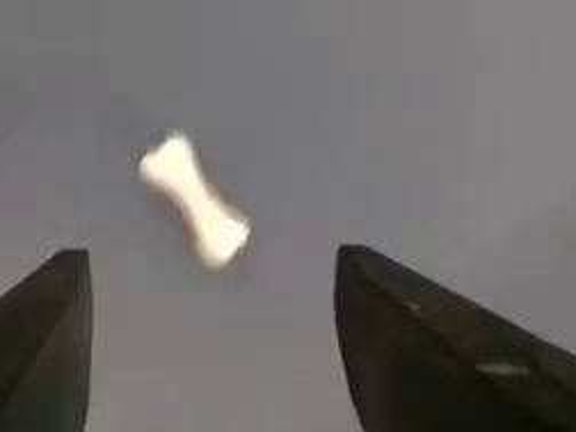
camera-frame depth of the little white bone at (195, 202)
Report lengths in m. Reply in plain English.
From where the picture was taken, the little white bone at (195, 202) is about 0.136 m away.
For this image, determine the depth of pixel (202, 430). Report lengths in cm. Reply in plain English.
Relative to the camera, pixel (202, 430) sits at a depth of 15.6 cm.
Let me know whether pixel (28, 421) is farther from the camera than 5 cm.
Yes
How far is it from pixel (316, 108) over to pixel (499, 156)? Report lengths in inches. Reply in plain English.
Between pixel (316, 108) and pixel (499, 156), the distance is 1.5 in.
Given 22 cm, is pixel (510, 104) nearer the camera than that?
Yes
